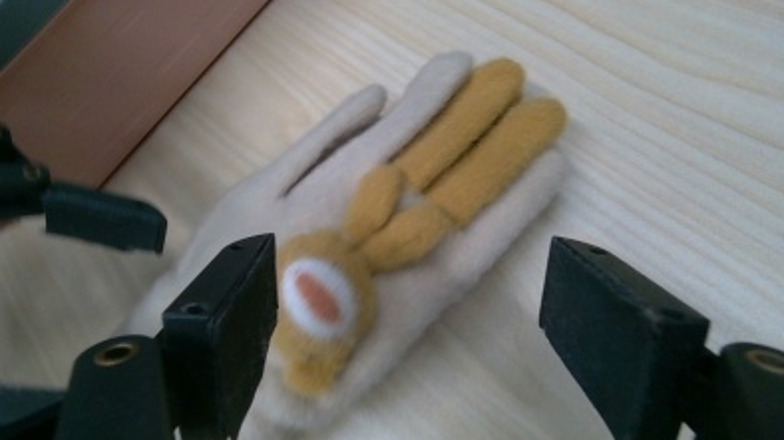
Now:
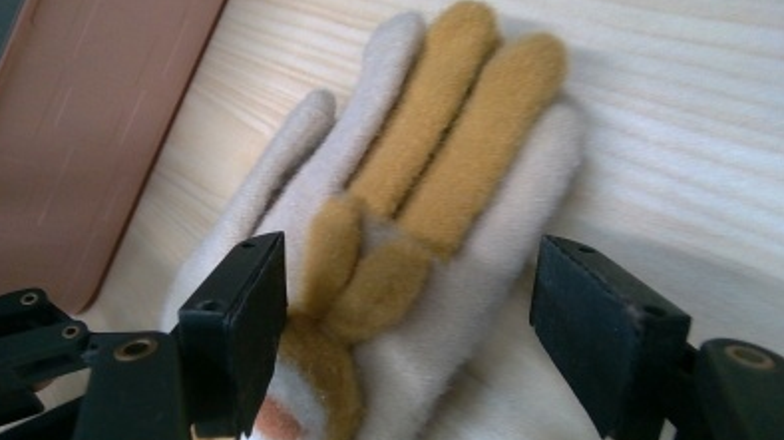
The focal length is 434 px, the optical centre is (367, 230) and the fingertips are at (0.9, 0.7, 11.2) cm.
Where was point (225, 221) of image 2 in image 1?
[283, 163]
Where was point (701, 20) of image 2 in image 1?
[649, 125]
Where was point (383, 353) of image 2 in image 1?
[397, 283]
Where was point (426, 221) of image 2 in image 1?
[450, 200]
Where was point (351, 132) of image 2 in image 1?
[404, 123]
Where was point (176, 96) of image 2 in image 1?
[221, 47]
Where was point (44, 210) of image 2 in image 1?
[77, 110]
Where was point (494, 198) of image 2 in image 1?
[499, 197]
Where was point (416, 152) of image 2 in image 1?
[451, 150]
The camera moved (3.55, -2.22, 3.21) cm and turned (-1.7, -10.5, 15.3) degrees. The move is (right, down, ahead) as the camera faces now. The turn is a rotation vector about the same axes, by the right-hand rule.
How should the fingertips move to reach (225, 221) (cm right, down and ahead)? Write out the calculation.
In image 1: (283, 163)
Lens distortion: small
Without the rotation = (283, 163) rotated by (1.7, 10.5, -15.3) degrees = (346, 165)
Parallax in x = 346 - 225 = 121 px
Pixels from centre = 346 - 367 = -21 px
Depth = (focal length * move right - pixels from centre * move ahead) / parallax = (434 * 3.55 - (-21) * 3.21) / 121 = (1540.7 - (-67.41)) / 121 = 1608.11 / 121 = 13.3 cm
Right of the camera = (x - centre x) * depth / focal length = (225 - 367) * 13.3 / 434 = -4.4 cm
Down from the camera = (y - centre y) * depth / focal length = (221 - 230) * 13.3 / 434 = -0.3 cm
Offset = (right, down, depth) - fingertips = (-4.4, -0.3, 13.3) - (0.9, 0.7, 11.2) = (-5.3, -1.0, 2.1) cm
Would closing now pinch that exact spot? no
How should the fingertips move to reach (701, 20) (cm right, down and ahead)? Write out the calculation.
In image 1: (649, 125)
Lens distortion: small
Without the rotation = (649, 125) rotated by (1.7, 10.5, -15.3) degrees = (733, 1)
Parallax in x = 733 - 701 = 32 px
Pixels from centre = 733 - 367 = 366 px
Depth = (focal length * move right - pixels from centre * move ahead) / parallax = (434 * 3.55 - 366 * 3.21) / 32 = (1540.7 - 1174.86) / 32 = 365.84 / 32 = 11.4 cm
Right of the camera = (x - centre x) * depth / focal length = (701 - 367) * 11.4 / 434 = 8.8 cm
Down from the camera = (y - centre y) * depth / focal length = (20 - 230) * 11.4 / 434 = -5.5 cm
Offset = (right, down, depth) - fingertips = (8.8, -5.5, 11.4) - (0.9, 0.7, 11.2) = (7.9, -6.2, 0.2) cm
Would closing now pinch that exact spot? no
